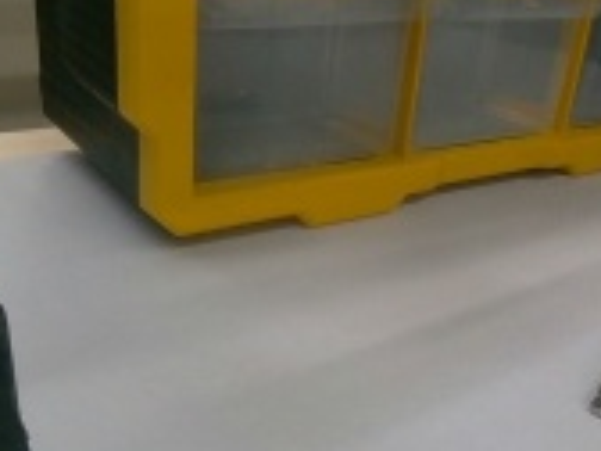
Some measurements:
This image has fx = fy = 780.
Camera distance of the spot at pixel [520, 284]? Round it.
It's 33 cm away.
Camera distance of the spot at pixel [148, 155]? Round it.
It's 31 cm away.
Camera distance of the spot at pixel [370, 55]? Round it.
It's 37 cm away.
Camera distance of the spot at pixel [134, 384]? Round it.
It's 25 cm away.
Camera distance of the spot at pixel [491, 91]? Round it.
It's 42 cm away.
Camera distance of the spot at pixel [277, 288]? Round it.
It's 31 cm away.
